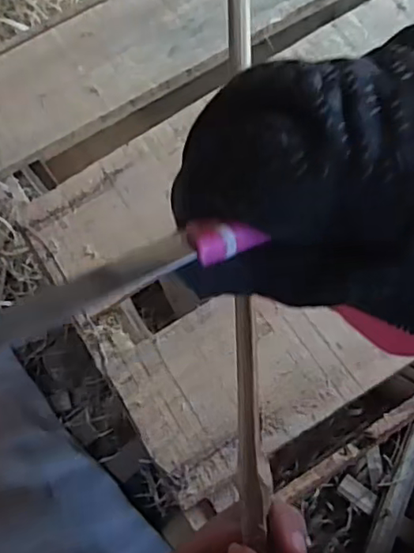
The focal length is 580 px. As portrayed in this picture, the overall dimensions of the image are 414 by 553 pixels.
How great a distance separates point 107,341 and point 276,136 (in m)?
0.222

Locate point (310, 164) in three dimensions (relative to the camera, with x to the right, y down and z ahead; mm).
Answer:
(26, -27, 143)

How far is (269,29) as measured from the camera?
1.345 feet

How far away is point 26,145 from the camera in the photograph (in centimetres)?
39.6

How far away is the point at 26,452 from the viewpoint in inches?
23.21

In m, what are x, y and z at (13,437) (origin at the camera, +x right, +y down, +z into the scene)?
(-0.193, 0.165, 0.589)

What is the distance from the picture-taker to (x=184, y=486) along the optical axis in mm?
294

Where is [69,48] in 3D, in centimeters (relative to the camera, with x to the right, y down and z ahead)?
(-9.4, -15.6, 41.9)

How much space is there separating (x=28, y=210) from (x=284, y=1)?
0.741 feet

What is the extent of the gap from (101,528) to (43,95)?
16.51 inches

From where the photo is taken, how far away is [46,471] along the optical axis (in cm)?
59.4

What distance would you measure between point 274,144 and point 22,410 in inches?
21.93

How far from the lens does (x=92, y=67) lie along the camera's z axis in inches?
16.20

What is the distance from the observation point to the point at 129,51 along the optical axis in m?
0.414

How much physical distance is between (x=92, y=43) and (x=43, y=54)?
0.117 feet

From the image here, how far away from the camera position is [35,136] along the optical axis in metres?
0.398

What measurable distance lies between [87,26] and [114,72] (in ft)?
0.157

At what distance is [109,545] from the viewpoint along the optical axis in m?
0.571
